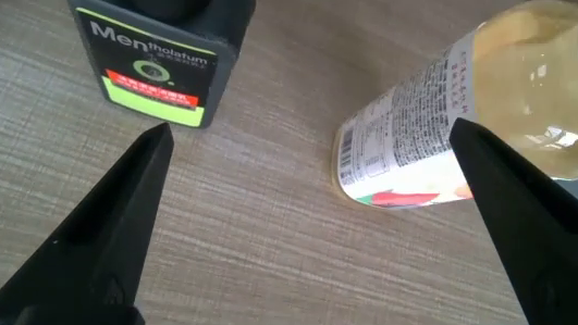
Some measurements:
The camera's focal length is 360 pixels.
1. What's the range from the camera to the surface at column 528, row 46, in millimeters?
~114 mm
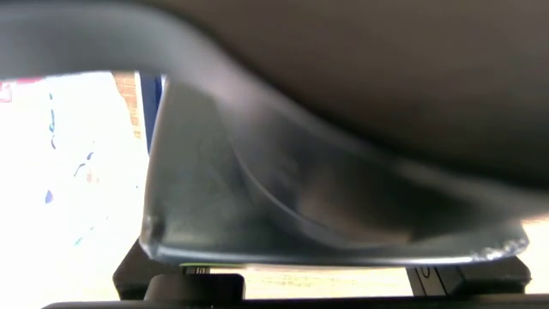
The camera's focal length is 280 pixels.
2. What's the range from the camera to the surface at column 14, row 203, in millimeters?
~189 mm
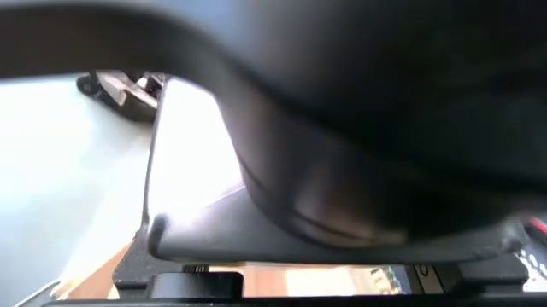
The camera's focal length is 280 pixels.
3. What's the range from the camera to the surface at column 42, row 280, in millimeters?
~939 mm
